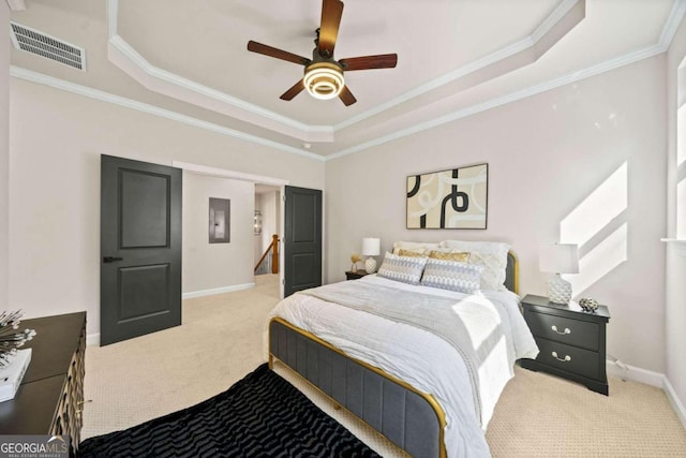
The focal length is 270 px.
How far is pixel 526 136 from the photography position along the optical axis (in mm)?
2945

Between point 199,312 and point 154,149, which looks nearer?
point 154,149

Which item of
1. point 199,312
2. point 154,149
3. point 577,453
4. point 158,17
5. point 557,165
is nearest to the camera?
point 577,453

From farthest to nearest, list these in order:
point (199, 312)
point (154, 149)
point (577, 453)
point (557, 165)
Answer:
point (199, 312) → point (154, 149) → point (557, 165) → point (577, 453)

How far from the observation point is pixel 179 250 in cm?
361

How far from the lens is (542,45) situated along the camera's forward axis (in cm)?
235

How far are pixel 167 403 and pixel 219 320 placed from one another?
188 cm

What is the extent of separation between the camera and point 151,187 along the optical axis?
11.0 ft

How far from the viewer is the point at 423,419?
1375 mm

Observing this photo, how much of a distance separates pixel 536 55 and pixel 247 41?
2.63 m

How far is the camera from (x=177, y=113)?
11.6ft

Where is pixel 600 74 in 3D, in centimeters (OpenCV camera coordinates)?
(240, -144, 253)

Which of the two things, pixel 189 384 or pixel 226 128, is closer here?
pixel 189 384

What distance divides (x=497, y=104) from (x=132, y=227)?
451 cm

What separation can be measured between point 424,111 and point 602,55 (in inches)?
64.0

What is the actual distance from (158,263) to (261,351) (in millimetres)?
1752

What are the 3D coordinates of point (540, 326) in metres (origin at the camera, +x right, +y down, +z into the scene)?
(1.79, 0.88, 2.45)

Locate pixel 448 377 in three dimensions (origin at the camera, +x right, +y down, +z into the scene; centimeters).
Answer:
(54, 75, 138)

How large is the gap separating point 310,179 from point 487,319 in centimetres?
402

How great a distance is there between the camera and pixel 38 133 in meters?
2.75

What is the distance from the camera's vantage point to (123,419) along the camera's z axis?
1.88 meters

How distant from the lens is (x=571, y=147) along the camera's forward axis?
8.76 feet
